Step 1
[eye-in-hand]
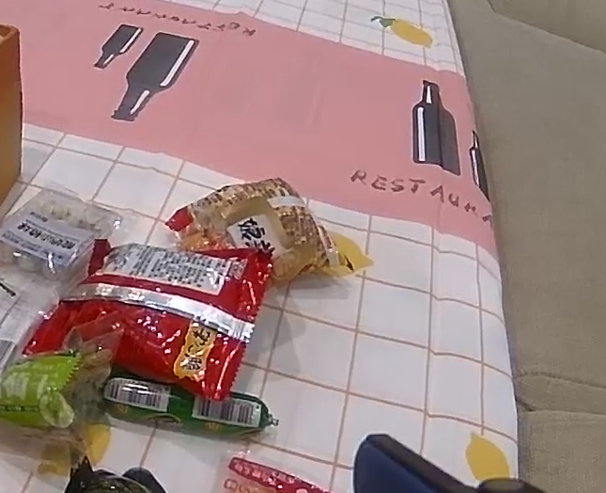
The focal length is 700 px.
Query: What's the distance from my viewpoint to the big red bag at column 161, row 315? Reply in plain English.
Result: I'd say 34.3 centimeters.
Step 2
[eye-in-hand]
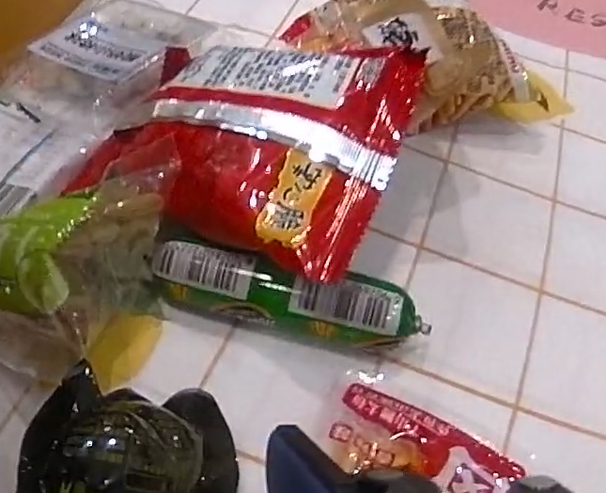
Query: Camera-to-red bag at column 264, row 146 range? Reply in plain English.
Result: The red bag at column 264, row 146 sits about 21.1 centimeters away.
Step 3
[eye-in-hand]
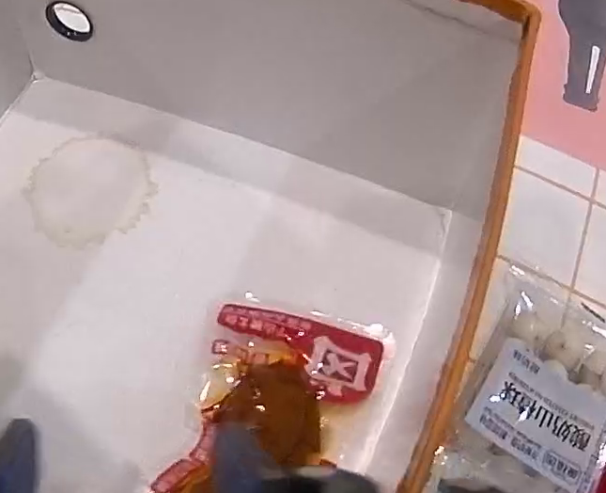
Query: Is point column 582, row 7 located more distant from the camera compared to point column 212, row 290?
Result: yes
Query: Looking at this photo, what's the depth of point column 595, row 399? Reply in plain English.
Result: 23.9 centimeters, roughly.
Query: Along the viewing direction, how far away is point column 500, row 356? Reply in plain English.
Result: 24.5 centimeters from the camera.
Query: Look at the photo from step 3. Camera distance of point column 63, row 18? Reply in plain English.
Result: That's 27.9 centimeters.
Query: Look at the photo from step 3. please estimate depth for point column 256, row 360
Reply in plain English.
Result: Approximately 24.6 centimeters.
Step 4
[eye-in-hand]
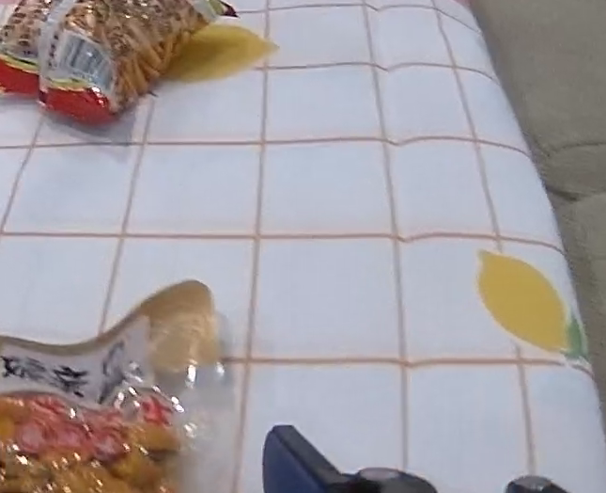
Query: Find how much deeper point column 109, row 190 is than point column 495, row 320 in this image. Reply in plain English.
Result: Around 3.5 centimeters deeper.
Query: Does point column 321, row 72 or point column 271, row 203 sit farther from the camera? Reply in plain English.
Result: That's point column 321, row 72.
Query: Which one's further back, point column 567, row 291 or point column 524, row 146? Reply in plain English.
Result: I think point column 524, row 146.
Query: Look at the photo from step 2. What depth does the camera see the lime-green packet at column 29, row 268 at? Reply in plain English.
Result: About 17.4 centimeters from the camera.
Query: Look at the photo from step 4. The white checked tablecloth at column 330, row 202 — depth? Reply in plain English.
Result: It's roughly 25.6 centimeters from the lens.
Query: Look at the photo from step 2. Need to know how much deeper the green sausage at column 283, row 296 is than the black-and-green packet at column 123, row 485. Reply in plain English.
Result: My estimate is 5.5 centimeters.
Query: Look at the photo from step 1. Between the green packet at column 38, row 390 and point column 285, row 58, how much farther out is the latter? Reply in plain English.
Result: 39.4 centimeters, approximately.
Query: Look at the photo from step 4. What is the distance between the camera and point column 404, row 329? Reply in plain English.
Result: That's 22.1 centimeters.
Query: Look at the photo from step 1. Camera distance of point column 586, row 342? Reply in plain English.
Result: 50.0 centimeters or so.
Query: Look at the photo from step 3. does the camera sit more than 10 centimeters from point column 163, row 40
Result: yes
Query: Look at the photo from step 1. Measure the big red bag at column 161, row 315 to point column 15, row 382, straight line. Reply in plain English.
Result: I get 8.0 centimeters.
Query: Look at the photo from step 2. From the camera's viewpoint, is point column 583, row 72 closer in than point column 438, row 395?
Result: no
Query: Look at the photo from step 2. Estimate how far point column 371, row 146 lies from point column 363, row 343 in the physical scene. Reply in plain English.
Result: Close to 6.0 centimeters.
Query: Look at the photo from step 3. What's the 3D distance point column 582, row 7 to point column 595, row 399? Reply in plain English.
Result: Straight line: 24.7 centimeters.
